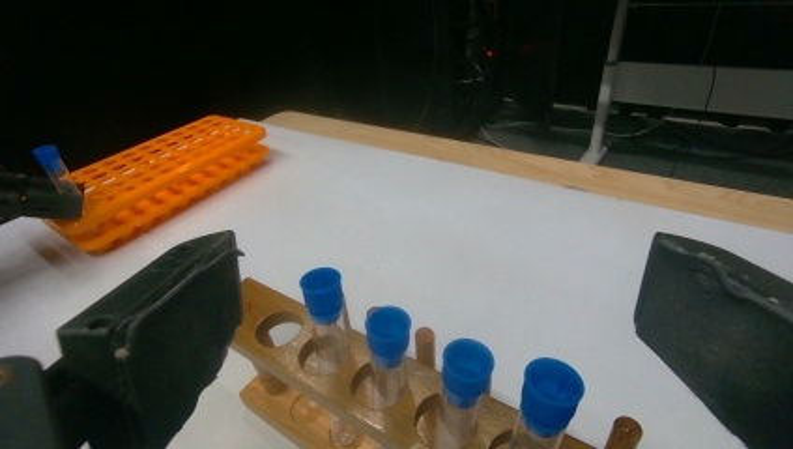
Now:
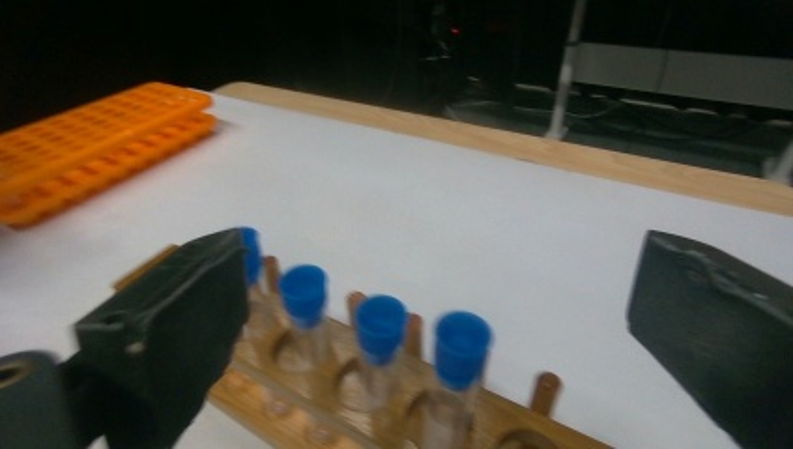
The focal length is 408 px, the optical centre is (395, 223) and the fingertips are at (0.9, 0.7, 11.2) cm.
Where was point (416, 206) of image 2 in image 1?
[464, 236]
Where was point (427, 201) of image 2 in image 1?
[475, 230]
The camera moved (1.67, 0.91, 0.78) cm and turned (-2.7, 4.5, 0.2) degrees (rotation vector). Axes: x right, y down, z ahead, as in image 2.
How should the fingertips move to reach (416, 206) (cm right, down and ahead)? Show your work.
Same point in image 1: (464, 236)
Lens distortion: small, but the point shifts too little to triangulate reliably
Depth by eye ≈ 37.1 cm
Right of the camera = (x - centre x) * depth / focal length = (416 - 395) * 37.1 / 408 = 1.9 cm
Down from the camera = (y - centre y) * depth / focal length = (206 - 223) * 37.1 / 408 = -1.5 cm
From the fingertips = (right, down, depth) - fingertips = (1.9, -1.5, 37.1) - (0.9, 0.7, 11.2) = (1.0, -2.2, 25.9) cm
Between the fingers? no
